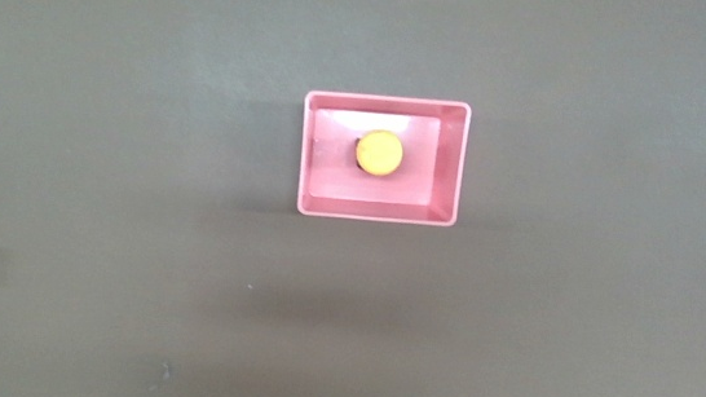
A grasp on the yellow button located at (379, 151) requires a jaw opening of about 4 centimeters.
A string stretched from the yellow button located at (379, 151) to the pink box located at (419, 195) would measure 11 centimeters.
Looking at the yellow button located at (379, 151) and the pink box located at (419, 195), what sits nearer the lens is the yellow button.
